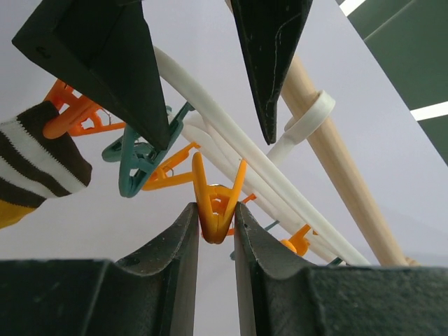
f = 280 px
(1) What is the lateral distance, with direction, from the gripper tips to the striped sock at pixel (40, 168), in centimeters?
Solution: left 10.9
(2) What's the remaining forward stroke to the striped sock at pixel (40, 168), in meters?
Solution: 0.028
